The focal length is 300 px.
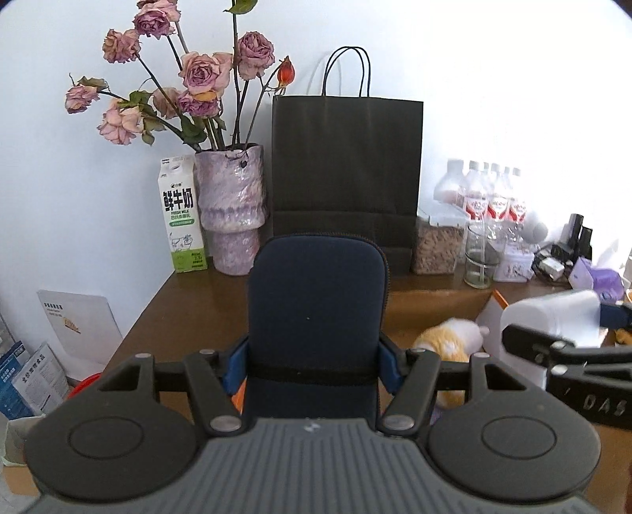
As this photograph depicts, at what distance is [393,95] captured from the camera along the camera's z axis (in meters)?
0.500

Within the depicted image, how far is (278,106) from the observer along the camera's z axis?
1.429 feet

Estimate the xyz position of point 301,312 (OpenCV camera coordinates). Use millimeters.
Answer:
(-5, 21, 132)

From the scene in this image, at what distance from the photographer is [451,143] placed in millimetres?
537

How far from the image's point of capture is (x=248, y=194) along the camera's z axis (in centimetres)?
49.6

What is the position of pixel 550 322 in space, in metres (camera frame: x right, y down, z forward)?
(0.137, 0.033, 0.127)

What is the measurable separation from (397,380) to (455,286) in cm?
49.6

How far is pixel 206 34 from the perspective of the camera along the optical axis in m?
0.438

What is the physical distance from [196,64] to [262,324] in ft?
1.186

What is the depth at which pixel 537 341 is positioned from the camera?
12.2 centimetres

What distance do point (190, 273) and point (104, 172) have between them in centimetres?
36.6

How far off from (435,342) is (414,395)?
0.849 ft

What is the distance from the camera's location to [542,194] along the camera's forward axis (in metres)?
0.565

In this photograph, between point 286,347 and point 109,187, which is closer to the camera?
point 286,347

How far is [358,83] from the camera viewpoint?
49.4 centimetres

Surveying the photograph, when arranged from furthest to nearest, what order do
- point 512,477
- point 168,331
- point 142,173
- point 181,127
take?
point 142,173, point 181,127, point 168,331, point 512,477

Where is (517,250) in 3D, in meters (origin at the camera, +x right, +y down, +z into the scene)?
(0.436, -0.030, 0.520)

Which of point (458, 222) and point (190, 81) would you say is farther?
point (458, 222)

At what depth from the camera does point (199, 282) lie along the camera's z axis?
1.794 ft

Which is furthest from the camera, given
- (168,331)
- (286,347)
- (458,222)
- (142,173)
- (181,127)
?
(142,173)

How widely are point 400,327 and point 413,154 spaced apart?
0.281m

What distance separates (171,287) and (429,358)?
1.762 ft

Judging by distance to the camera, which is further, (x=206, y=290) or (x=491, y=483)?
(x=206, y=290)
